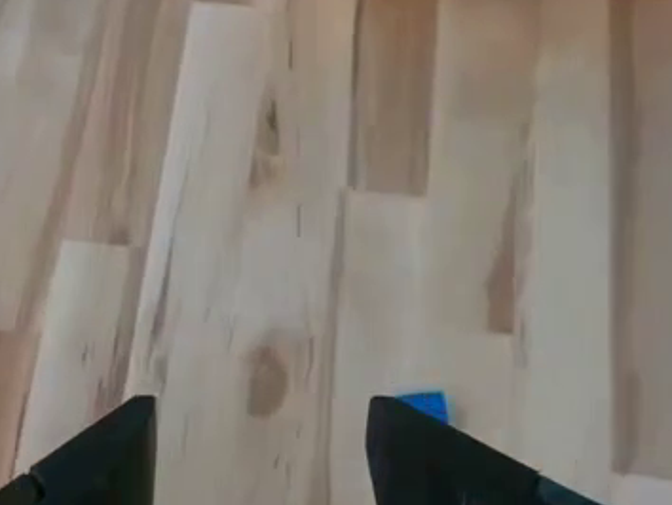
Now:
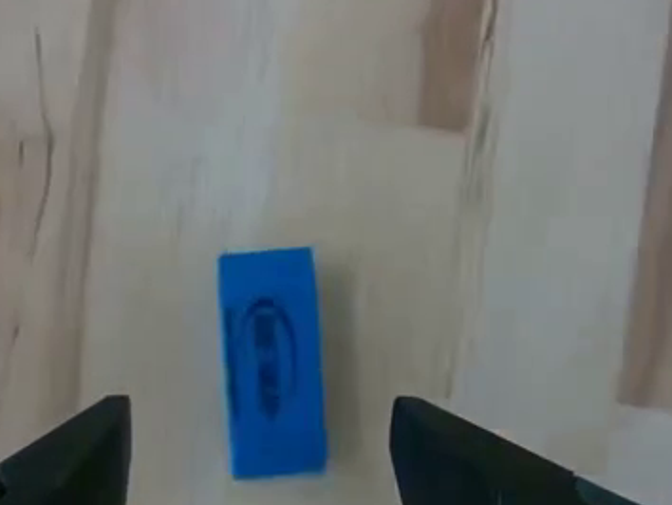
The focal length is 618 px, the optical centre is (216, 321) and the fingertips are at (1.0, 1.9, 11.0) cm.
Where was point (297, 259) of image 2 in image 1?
[438, 397]
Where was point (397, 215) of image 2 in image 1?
[484, 375]
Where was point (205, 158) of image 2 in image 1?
[386, 348]
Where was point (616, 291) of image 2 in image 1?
[603, 411]
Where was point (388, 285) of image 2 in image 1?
[482, 411]
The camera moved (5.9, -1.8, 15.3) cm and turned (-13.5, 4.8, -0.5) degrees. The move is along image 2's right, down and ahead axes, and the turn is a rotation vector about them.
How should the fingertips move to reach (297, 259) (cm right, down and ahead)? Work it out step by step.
In image 1: (438, 397)
Lens distortion: small
Without the rotation = (438, 397) rotated by (13.5, -4.8, 0.5) degrees = (381, 252)
Disparity in x = 381 - 297 = 84 px
Pixels from centre = 381 - 216 = 165 px
Depth = (focal length * move right - pixels from centre * move ahead) / disparity = (618 * 5.9 - 165 * 15.3) / 84 = (3646.2 - 2524.5) / 84 = 1121.7 / 84 = 13.4 cm
Right of the camera = (x - centre x) * depth / focal length = (297 - 216) * 13.4 / 618 = 1.8 cm
Down from the camera = (y - centre y) * depth / focal length = (259 - 321) * 13.4 / 618 = -1.3 cm
From the fingertips = (right, down, depth) - fingertips = (1.8, -1.3, 13.4) - (1.0, 1.9, 11.0) = (0.8, -3.2, 2.4) cm
Between the fingers? no
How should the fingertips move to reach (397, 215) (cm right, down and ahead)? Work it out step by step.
In image 1: (484, 375)
Lens distortion: small, but the point shifts too little to triangulate reliably
Depth ≈ 14.4 cm
Right of the camera = (x - centre x) * depth / focal length = (397 - 216) * 14.4 / 618 = 4.2 cm
Down from the camera = (y - centre y) * depth / focal length = (215 - 321) * 14.4 / 618 = -2.5 cm
From the fingertips = (right, down, depth) - fingertips = (4.2, -2.5, 14.4) - (1.0, 1.9, 11.0) = (3.2, -4.4, 3.4) cm
Between the fingers? no
